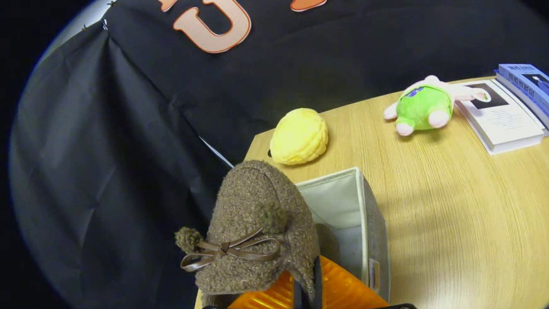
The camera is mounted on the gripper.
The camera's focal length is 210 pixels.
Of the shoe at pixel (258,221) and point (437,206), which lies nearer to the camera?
The shoe at pixel (258,221) is nearer.
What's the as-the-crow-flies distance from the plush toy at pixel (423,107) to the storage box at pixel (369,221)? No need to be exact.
My estimate is 30 cm.
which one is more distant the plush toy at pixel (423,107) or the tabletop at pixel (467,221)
The farther one is the plush toy.
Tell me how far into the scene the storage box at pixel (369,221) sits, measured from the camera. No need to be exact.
Around 18 cm.
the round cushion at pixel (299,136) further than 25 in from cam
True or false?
False.
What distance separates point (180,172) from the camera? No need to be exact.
It's 89 cm away.
